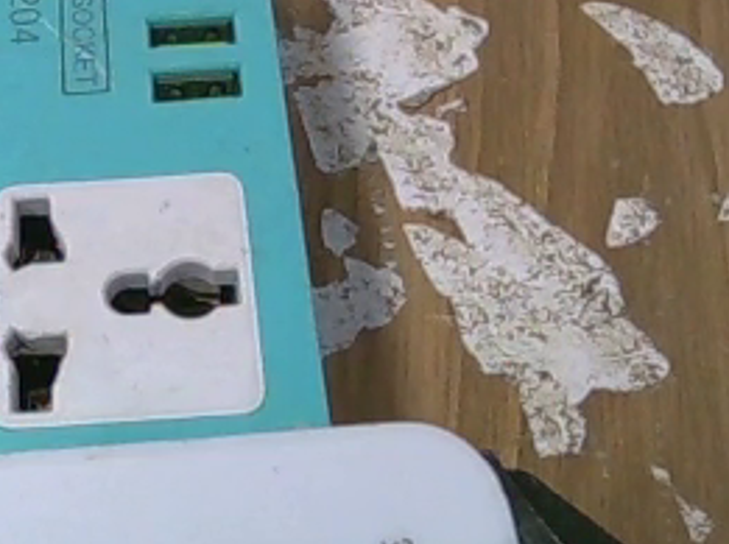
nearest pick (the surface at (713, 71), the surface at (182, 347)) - the surface at (182, 347)
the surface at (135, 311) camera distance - 5.5 inches
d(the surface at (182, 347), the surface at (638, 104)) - 4.0 inches
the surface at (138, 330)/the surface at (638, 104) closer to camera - the surface at (138, 330)
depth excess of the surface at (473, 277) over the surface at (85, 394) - 1.9 inches
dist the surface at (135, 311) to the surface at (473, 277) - 2.4 inches
